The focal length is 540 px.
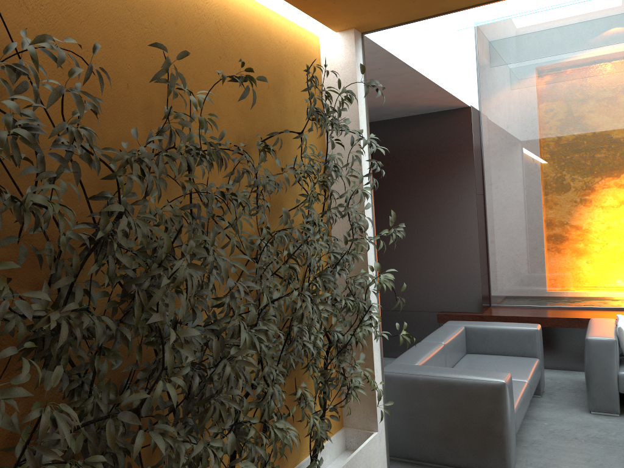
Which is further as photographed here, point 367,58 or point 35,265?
point 367,58

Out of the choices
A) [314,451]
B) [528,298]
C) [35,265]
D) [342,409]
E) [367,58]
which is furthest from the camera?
[528,298]

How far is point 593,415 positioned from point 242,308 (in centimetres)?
390

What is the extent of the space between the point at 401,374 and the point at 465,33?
4.16 meters

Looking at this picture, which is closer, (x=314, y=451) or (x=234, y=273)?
(x=234, y=273)

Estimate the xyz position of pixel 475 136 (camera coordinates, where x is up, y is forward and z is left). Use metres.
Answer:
(1.14, 6.36, -1.93)

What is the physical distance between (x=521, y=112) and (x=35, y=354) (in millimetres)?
6127

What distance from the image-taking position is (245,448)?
2.29 metres

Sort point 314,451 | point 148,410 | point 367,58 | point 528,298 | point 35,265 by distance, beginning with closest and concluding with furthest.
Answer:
1. point 148,410
2. point 35,265
3. point 314,451
4. point 367,58
5. point 528,298

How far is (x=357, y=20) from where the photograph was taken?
10.9 feet

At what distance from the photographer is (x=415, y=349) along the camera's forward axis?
451cm

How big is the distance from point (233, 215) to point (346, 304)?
1228mm

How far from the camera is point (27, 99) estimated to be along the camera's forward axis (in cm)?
155

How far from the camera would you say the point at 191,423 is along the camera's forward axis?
1960 mm

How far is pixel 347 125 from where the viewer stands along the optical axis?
3.20 m

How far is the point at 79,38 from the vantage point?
1.94m

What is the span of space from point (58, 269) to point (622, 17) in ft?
21.1

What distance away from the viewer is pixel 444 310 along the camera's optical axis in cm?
649

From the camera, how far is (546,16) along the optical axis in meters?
6.22

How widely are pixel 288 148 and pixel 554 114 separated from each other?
14.2ft

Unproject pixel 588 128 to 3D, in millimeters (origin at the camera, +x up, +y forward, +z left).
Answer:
(1181, 6070, -3111)

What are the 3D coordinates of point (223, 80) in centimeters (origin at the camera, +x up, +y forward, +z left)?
(59, 208, 34)

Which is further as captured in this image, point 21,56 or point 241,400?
point 241,400
